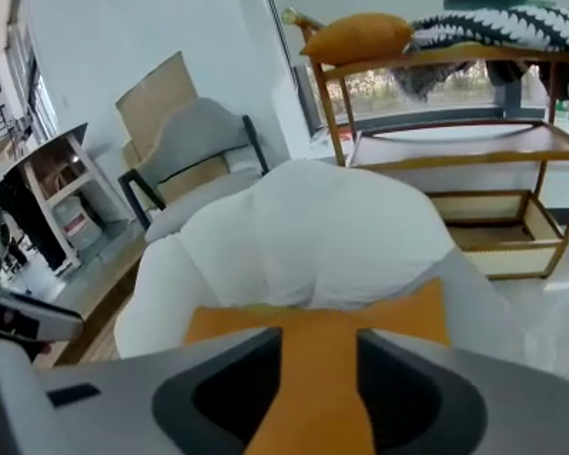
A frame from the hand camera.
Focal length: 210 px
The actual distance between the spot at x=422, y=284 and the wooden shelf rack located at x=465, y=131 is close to 541 mm.
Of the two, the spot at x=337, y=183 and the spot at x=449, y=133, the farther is the spot at x=449, y=133.
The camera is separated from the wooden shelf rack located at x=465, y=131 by 495 mm.
